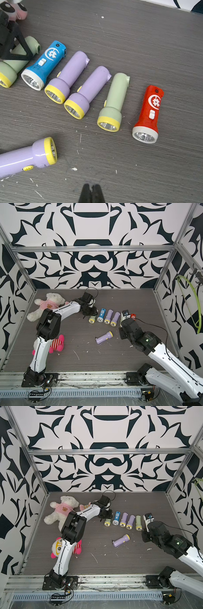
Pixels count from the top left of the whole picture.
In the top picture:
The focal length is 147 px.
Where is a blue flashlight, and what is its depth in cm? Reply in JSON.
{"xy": [44, 65], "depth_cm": 30.9}
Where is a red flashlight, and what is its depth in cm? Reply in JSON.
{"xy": [148, 113], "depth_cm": 28.7}
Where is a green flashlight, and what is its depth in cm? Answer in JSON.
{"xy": [3, 74], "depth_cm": 28.9}
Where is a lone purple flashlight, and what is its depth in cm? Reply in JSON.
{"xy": [16, 159], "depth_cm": 24.5}
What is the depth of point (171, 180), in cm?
28.4
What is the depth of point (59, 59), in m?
0.335
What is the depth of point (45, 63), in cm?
31.1
